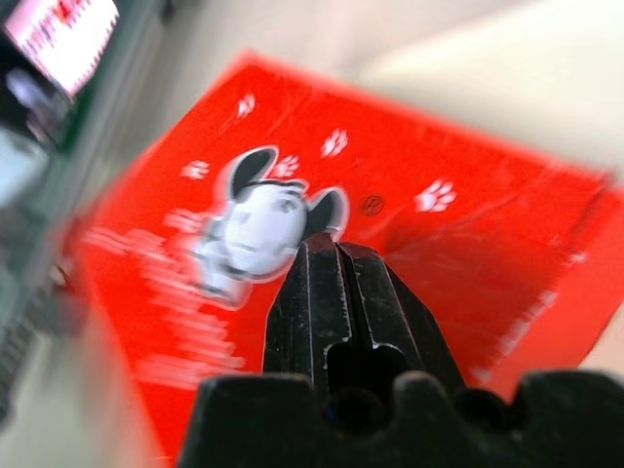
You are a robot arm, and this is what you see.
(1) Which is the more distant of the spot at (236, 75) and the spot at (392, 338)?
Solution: spot at (236, 75)
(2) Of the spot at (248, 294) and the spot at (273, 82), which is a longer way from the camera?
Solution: spot at (273, 82)
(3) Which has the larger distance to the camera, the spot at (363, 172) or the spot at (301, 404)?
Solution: spot at (363, 172)
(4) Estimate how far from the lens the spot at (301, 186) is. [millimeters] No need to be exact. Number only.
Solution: 150
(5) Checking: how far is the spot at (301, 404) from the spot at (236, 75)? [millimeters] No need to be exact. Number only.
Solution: 185
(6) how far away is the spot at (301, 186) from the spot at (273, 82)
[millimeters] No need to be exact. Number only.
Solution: 70
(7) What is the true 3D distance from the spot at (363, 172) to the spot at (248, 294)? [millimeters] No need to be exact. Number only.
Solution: 62
